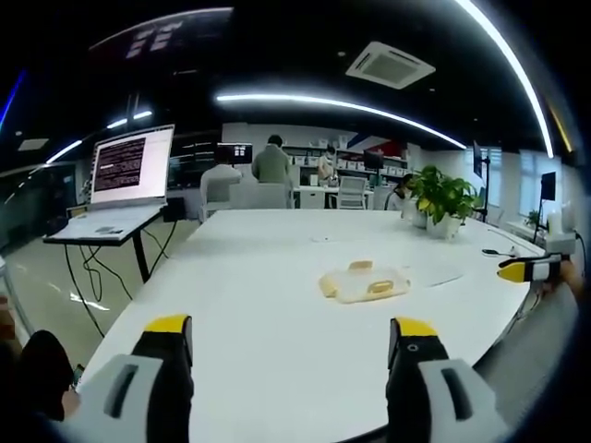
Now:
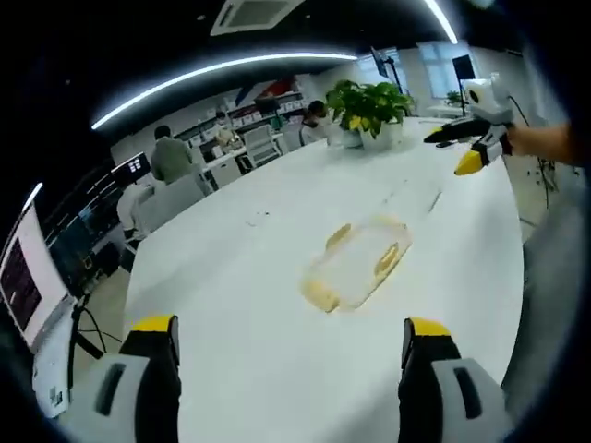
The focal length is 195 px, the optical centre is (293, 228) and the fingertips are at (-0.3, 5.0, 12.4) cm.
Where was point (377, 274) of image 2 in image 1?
[369, 292]
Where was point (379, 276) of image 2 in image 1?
[370, 294]
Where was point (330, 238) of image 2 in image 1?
[353, 263]
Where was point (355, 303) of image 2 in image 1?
[346, 300]
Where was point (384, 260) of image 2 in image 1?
[377, 286]
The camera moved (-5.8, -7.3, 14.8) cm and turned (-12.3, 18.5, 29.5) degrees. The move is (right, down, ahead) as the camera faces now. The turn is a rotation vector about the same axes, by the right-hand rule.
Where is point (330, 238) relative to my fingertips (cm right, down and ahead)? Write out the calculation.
Same point in image 1: (353, 263)
Lens distortion: too large to triangulate
Estimated depth ≈ 30.8 cm
Right of the camera = (x - centre x) · depth / focal length = (330 - 293) · 30.8 / 195 = 5.8 cm
Down from the camera = (y - centre y) · depth / focal length = (238 - 228) · 30.8 / 195 = 1.6 cm
Offset = (right, down, depth) - fingertips = (5.8, 1.6, 30.8) - (-0.3, 5.0, 12.4) = (6.1, -3.4, 18.4) cm
Would the fingertips close on that exact spot? no
